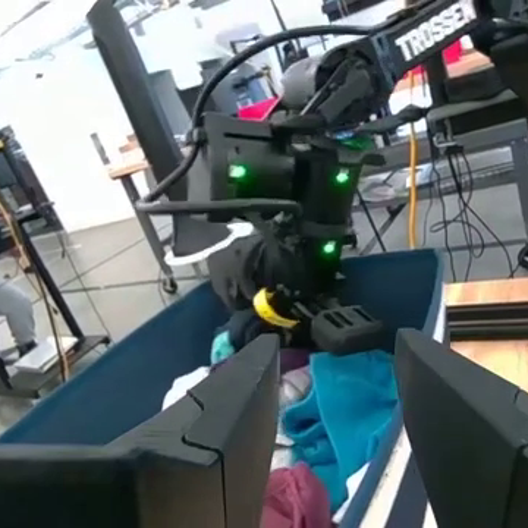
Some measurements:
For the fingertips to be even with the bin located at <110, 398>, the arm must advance 25.6 cm.
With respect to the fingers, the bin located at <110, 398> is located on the left.
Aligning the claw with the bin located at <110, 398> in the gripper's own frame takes 17.9 cm to the left and 19.4 cm down.
